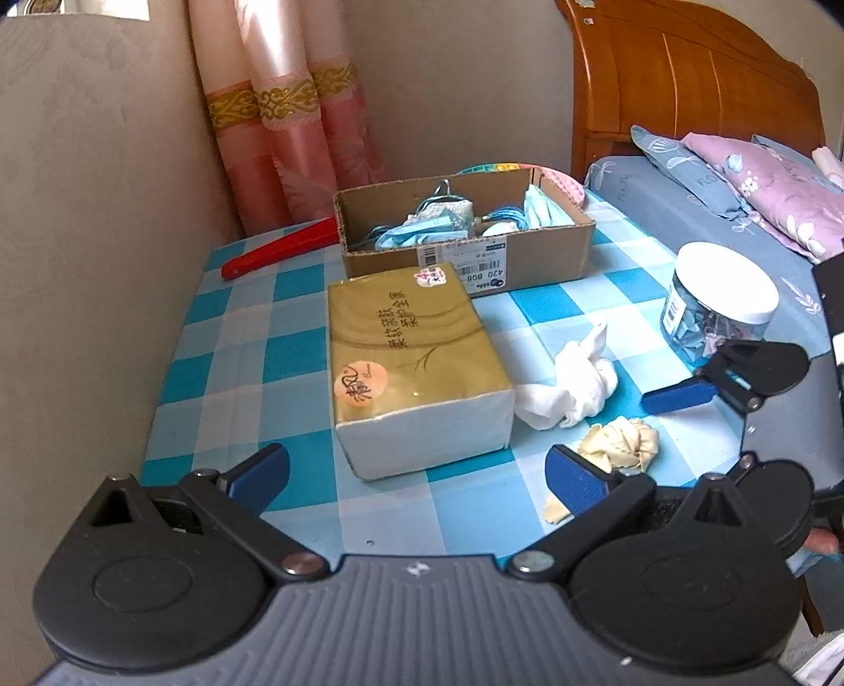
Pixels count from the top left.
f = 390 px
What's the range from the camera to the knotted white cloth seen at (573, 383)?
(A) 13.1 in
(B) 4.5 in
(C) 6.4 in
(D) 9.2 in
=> D
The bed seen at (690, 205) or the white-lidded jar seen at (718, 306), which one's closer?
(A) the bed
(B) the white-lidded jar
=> B
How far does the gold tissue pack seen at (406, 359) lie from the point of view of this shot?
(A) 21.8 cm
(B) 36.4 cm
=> A
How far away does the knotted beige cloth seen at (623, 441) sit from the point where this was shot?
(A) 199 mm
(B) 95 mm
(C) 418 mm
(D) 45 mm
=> A
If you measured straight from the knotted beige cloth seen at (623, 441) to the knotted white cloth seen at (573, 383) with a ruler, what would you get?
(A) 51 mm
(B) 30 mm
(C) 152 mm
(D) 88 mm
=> A
